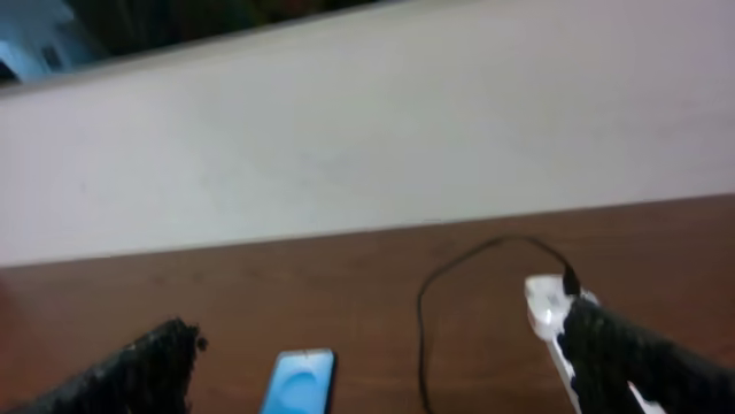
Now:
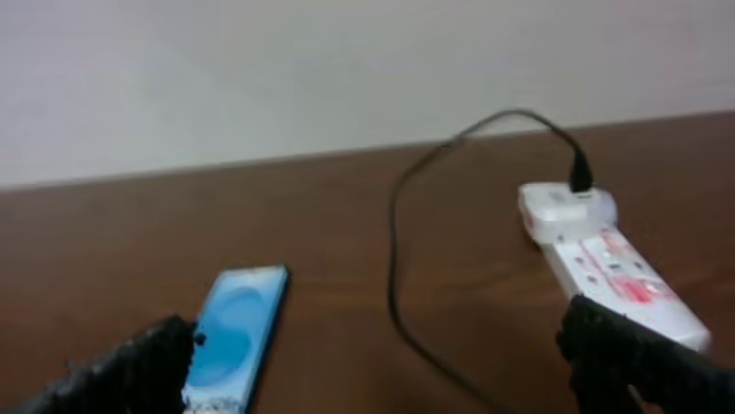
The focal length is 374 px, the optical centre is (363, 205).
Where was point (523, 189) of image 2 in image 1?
[528, 282]
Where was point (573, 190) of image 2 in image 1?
[566, 293]
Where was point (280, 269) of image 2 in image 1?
[328, 353]
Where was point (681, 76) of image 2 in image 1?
[667, 169]
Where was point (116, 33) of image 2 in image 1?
[184, 137]
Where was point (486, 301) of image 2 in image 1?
[499, 388]
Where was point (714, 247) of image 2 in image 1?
[690, 343]
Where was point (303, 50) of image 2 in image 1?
[339, 149]
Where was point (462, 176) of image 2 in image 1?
[477, 261]
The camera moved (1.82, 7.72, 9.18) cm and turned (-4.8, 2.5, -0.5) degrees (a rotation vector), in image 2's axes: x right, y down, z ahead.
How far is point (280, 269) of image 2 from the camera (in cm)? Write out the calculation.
In image 1: (328, 353)
Lens distortion: small
With the camera's turn undone = (328, 353) rotated by (4.8, -2.5, 0.5) degrees = (312, 318)
Parallax in y = 318 - 269 = 49 px
Pixels from centre = 318 - 205 = 113 px
Depth = (focal length * move down - pixels from centre * move ahead) / parallax = (374 * 7.72 - 113 * 9.18) / 49 = (2887.28 - 1037.34) / 49 = 1849.94 / 49 = 37.8 cm
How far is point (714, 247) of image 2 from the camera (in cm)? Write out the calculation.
In image 1: (690, 343)
Lens distortion: small
With the camera's turn undone = (690, 343) rotated by (4.8, -2.5, 0.5) degrees = (653, 307)
Parallax in x = 653 - 714 = -61 px
Pixels from centre = 653 - 363 = 290 px
Depth = (focal length * move right - pixels from centre * move ahead) / parallax = (374 * 1.82 - 290 * 9.18) / (-61) = (680.68 - 2662.2) / (-61) = -1981.52 / (-61) = 32.5 cm
